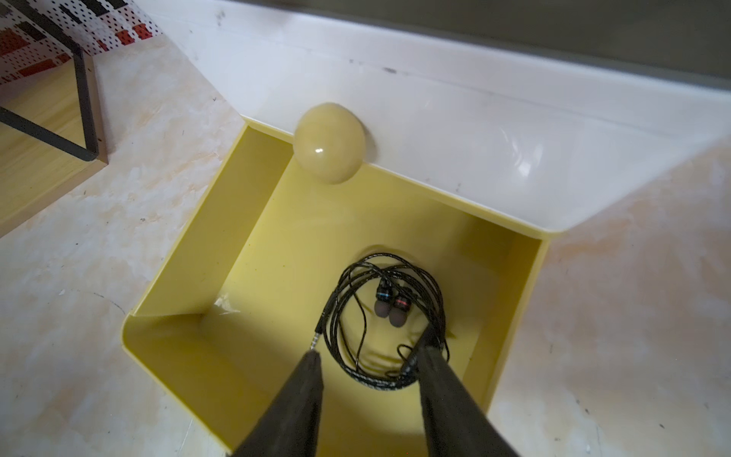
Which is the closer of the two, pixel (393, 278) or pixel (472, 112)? pixel (472, 112)
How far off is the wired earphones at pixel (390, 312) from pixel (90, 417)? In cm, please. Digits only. 26.1
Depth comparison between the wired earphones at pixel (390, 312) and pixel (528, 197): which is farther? wired earphones at pixel (390, 312)
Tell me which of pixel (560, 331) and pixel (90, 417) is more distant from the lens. pixel (90, 417)
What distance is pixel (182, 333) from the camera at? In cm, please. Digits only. 18.3
